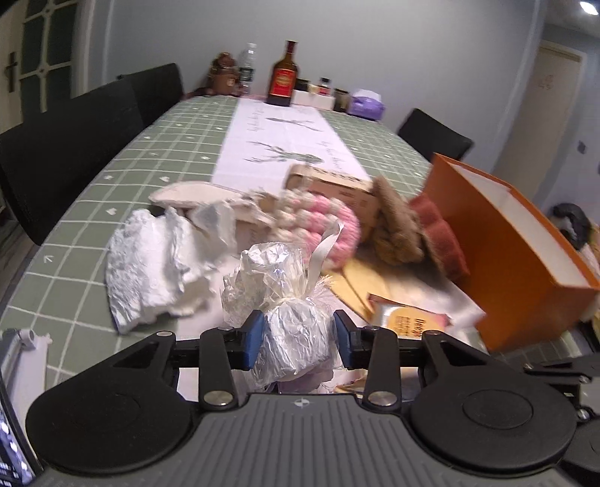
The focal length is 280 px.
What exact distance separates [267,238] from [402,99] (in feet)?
3.926

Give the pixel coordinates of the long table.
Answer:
(140,163)

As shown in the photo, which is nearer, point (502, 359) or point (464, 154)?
point (502, 359)

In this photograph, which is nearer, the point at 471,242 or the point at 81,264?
the point at 81,264

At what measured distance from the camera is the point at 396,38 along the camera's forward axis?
915 millimetres

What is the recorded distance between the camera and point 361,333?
0.349 feet

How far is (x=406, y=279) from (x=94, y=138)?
543 mm

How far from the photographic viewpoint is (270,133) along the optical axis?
0.637 metres

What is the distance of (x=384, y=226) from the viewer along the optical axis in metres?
0.310

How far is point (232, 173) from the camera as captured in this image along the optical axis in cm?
43.9

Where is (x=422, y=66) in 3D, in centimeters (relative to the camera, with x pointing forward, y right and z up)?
(100.7, 56.2, 85.2)

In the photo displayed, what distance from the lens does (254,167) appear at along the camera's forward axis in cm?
47.4

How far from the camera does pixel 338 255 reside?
29.3cm

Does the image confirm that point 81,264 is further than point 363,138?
No

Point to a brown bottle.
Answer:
(284, 77)

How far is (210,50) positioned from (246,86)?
22.9 cm

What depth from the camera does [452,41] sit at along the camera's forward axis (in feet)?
2.983

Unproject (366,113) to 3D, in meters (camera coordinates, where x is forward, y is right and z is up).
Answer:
(1.060, 0.273, 0.575)

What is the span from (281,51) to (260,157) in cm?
74.5
